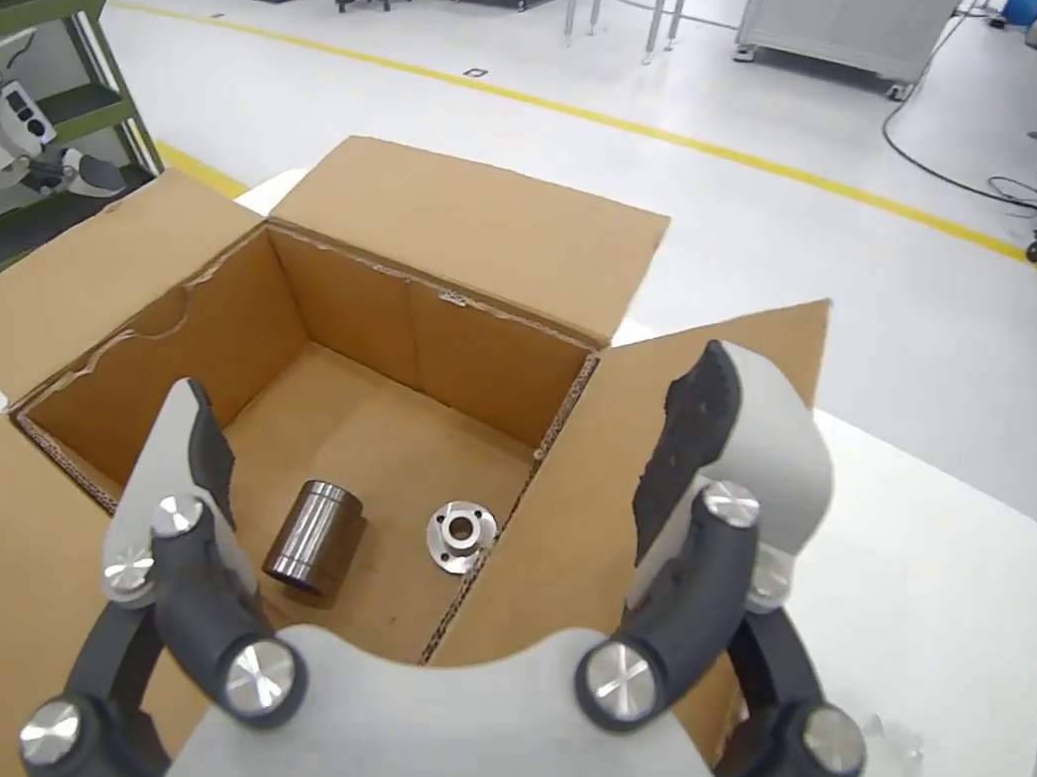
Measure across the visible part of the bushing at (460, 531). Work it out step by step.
Real size ≈ 5.7 cm
Edge pixels: (437, 565), (480, 504)
Size in pixels = sqrt((480 - 437)^2 + (565 - 504)^2) = 75 px
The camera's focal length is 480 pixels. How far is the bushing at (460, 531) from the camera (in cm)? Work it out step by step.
Depth = focal length * real size / size in pixels = 480 * 5.7 / 75 = 36.5 cm
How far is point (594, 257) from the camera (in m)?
0.33
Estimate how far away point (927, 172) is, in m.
2.00
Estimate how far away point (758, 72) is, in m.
2.91
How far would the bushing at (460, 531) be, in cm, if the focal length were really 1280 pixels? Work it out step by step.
Depth = focal length * real size / size in pixels = 1280 * 5.7 / 75 = 97.3 cm
